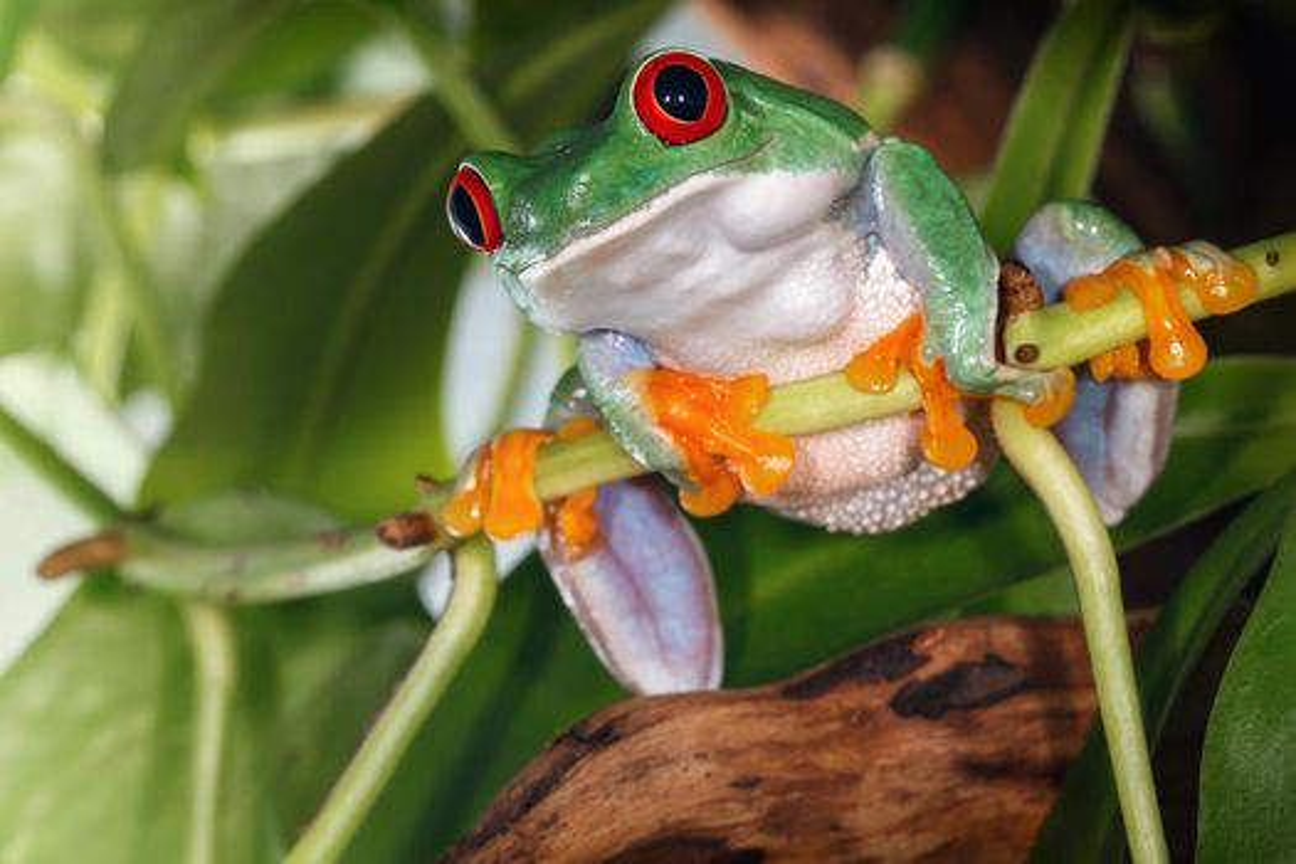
The frog located at (751, 309) less wide than 4 inches? Reply YES or NO. YES
